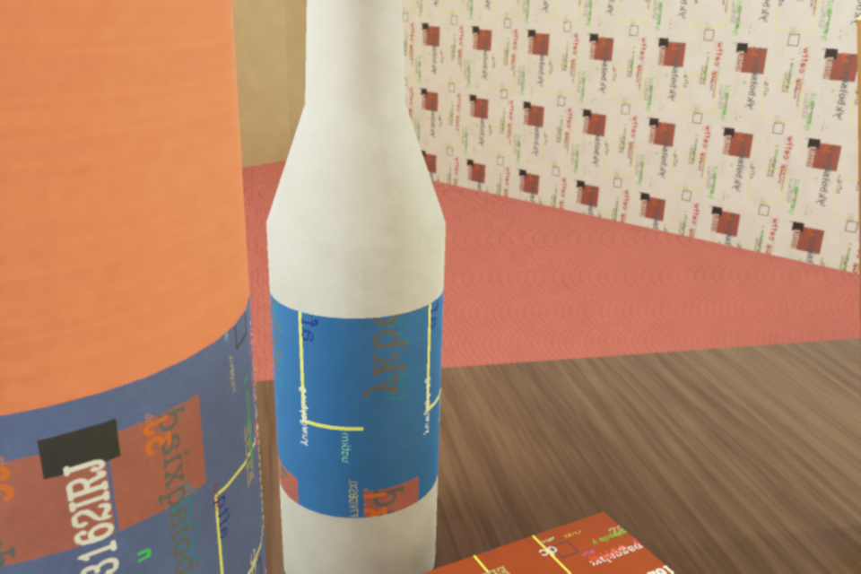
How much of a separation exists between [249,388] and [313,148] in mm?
109

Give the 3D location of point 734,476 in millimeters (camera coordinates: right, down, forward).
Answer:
(143, 89, 378)

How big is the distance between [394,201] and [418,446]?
8.8 centimetres

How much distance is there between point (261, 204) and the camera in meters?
3.280

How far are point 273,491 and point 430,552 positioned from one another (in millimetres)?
88

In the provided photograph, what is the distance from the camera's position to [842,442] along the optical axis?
1.344 ft

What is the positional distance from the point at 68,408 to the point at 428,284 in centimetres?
15.4

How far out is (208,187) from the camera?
0.429ft

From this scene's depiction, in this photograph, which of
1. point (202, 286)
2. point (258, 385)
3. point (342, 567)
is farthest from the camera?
point (258, 385)

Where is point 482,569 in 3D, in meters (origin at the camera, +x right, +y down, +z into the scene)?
(0.018, 0.097, 0.275)

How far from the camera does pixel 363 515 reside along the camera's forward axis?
0.912 ft

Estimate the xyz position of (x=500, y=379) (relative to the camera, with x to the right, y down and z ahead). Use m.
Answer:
(0.040, 0.054, 0.466)

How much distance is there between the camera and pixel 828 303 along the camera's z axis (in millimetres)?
2381

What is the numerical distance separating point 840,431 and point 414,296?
0.282 metres

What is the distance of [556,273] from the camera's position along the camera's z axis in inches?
101.23

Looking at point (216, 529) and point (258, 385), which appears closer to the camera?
point (216, 529)

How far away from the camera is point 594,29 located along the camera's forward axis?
3.038 meters

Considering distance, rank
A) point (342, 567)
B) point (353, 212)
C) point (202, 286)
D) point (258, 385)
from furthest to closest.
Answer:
point (258, 385) > point (342, 567) > point (353, 212) > point (202, 286)

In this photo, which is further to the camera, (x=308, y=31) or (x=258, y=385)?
(x=258, y=385)

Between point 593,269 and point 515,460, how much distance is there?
229.1 cm

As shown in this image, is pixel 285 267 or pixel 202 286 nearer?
pixel 202 286

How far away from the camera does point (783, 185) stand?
2729mm

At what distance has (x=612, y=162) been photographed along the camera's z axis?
123.23 inches
